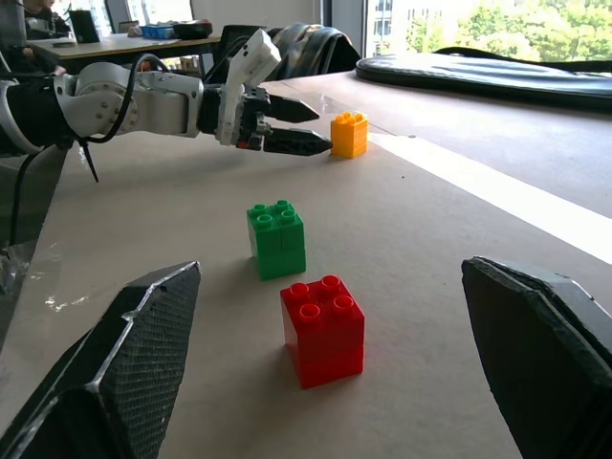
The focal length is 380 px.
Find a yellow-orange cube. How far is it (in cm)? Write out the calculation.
Pixel: (349, 126)
Endpoints: (331, 134), (367, 134)
Apparent size = 367 - 331 = 36 px
Real size ~ 4.0 cm
Depth = focal length * real size / apparent size = 380 * 4.0 / 36 = 42.2 cm
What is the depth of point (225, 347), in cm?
20.5
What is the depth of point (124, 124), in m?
0.365
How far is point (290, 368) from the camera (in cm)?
19.1
